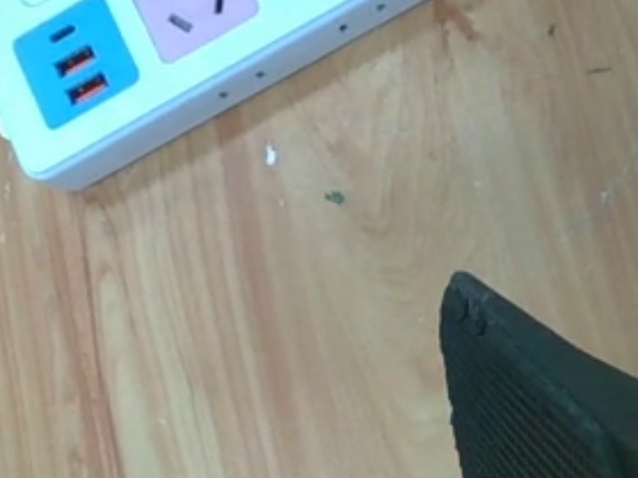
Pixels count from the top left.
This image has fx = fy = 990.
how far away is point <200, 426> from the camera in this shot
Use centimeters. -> 31.3
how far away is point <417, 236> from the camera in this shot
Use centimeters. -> 30.5
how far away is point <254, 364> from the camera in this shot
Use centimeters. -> 31.1
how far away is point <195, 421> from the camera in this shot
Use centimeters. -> 31.4
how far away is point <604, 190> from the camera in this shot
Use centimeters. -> 29.5
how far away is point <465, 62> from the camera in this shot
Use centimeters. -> 30.6
